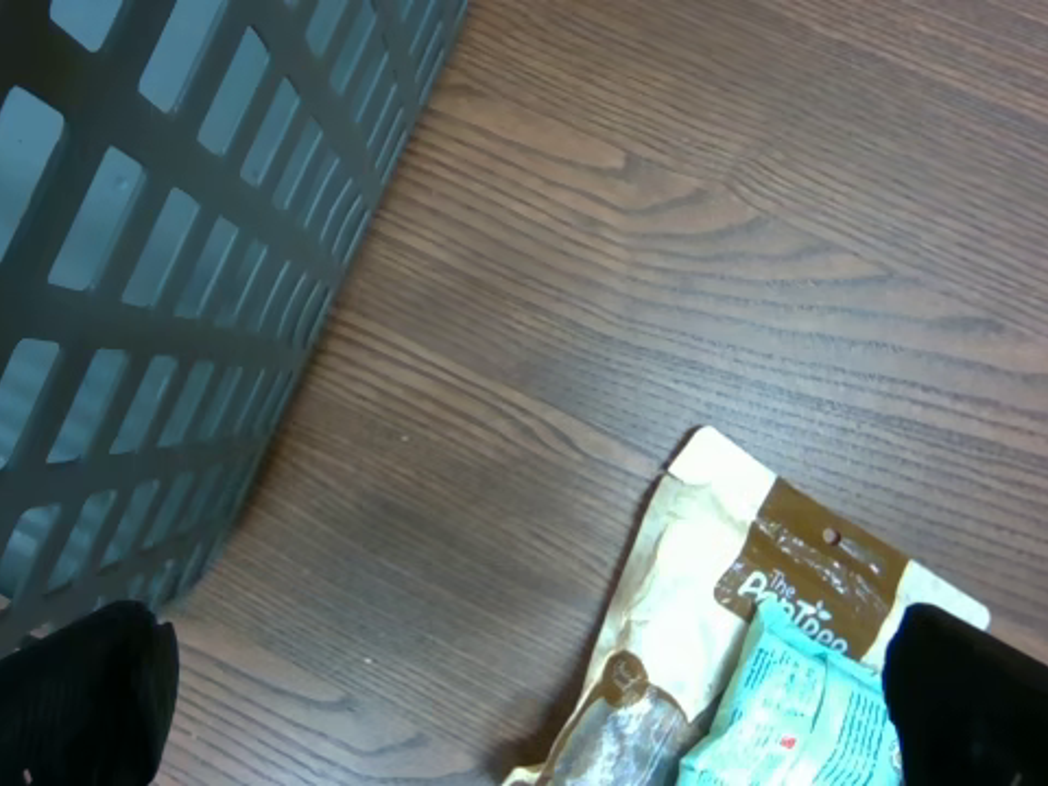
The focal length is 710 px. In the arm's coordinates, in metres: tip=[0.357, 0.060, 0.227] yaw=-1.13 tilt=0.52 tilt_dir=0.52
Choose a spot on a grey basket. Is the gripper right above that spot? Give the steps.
Grey basket: at (14, 487)
Going straight down, the gripper lands at: (526, 497)
Error right in the picture: about -0.105 m
Error up in the picture: about 0.016 m
Picture right, in the arm's axes = (cos(yaw), sin(yaw)) = (cos(-1.13), sin(-1.13)) = (0.427, -0.904)
Picture up, in the arm's axes = (-sin(yaw), cos(yaw)) = (0.904, 0.427)
Move = error right * picture right + error up * picture up = -0.105 * (0.427, -0.904) + 0.016 * (0.904, 0.427) = (-0.030, 0.102) m
New position = tip + move = (0.357, 0.060) + (-0.030, 0.102) = (0.327, 0.162) m
Distance to move = sqrt((-0.030)^2 + 0.102^2) = 0.106 m
Lined up (within 0.02 m)? 0.106 >= 0.02, so no
